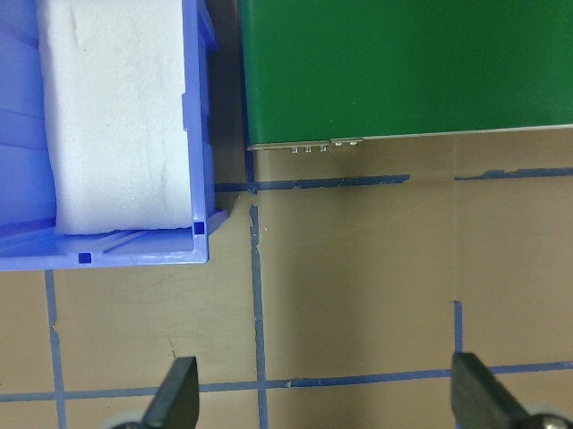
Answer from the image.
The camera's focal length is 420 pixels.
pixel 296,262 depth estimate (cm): 48.6
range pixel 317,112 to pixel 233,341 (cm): 28.1
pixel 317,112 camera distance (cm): 40.1
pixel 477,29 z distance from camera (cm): 40.0
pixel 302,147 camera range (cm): 40.4
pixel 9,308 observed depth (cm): 47.9
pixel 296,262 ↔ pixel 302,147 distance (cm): 14.6
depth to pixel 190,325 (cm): 48.8
